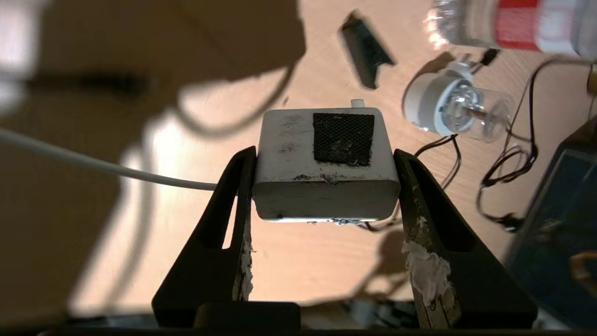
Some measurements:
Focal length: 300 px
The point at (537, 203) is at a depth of 62.5 centimetres.
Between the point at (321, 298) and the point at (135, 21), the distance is 37.5 centimetres.
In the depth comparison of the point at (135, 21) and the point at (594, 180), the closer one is the point at (135, 21).
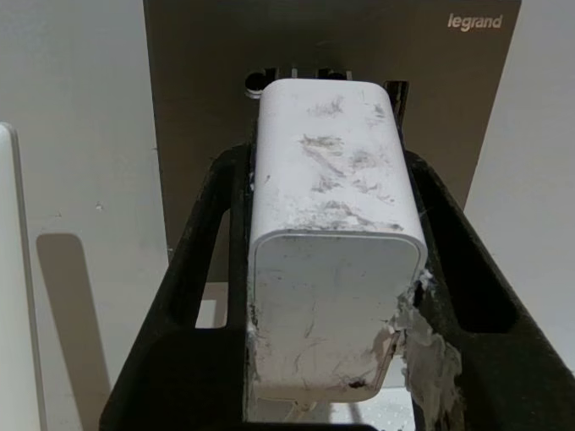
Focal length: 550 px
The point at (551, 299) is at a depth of 19.1 centimetres.
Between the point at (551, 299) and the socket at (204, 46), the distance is 14.5 centimetres.
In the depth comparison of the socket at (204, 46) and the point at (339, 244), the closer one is the point at (339, 244).
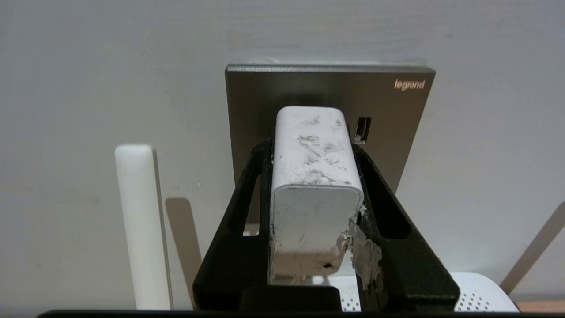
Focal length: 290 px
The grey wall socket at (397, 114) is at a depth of 12.5 centimetres.
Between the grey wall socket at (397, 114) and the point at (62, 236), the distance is 19.3 centimetres.
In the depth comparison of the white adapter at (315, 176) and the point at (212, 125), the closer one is the white adapter at (315, 176).
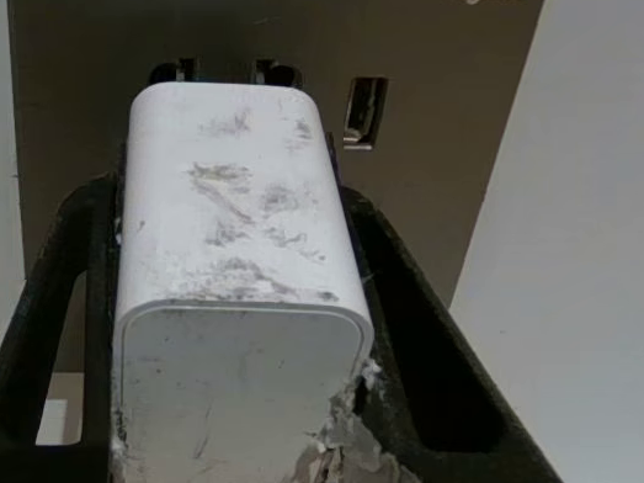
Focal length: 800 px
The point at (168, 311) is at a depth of 9.0 centimetres.
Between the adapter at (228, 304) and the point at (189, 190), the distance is 1.9 centimetres.
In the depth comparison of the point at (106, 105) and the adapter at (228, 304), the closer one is the adapter at (228, 304).
